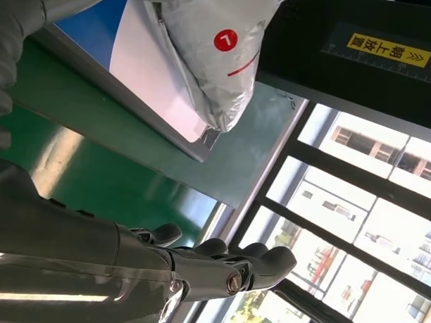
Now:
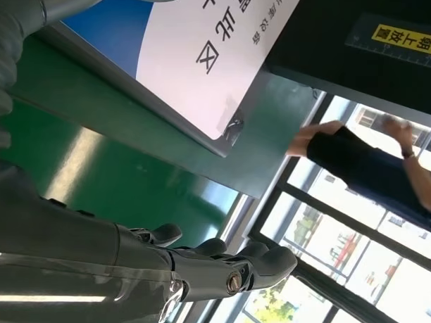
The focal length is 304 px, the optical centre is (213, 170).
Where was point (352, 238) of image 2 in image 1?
[329, 254]
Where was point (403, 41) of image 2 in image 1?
[377, 49]
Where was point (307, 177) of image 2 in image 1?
[285, 192]
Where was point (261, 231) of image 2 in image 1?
[240, 246]
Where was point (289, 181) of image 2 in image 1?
[267, 195]
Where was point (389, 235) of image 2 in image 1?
[364, 249]
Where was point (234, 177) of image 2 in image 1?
[212, 185]
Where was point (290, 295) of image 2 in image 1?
[268, 312]
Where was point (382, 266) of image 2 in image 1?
[358, 280]
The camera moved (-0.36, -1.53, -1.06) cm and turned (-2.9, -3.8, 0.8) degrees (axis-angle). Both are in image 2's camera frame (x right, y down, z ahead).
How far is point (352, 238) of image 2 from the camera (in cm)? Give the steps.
Match in image 1: (329, 254)
Lens distortion: small
With the camera's turn undone = (329, 254) rotated by (2.9, 3.8, -0.8) degrees = (352, 238)
Shift in x = 352 - 352 = 0 px, too small to triangulate
Depth by eye ~ 261.2 cm
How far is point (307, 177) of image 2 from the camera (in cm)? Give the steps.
Match in image 1: (285, 192)
Lens distortion: small
With the camera's turn undone = (285, 192) rotated by (2.9, 3.8, -0.8) degrees = (307, 176)
Shift in y = 176 - 177 = -1 px, too small to triangulate
Depth by eye ~ 280.3 cm
